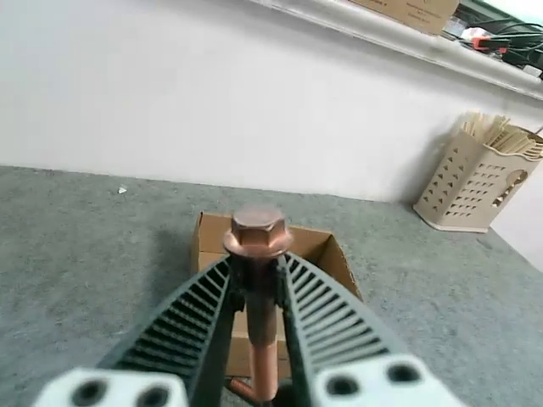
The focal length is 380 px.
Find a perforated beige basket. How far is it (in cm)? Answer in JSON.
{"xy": [484, 180], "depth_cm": 59.8}
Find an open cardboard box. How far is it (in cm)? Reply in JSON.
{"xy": [316, 248], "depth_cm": 44.1}
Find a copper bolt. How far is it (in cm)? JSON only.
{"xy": [256, 292], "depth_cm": 11.4}
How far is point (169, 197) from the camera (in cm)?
47.9
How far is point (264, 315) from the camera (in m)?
0.12
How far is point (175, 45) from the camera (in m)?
0.42
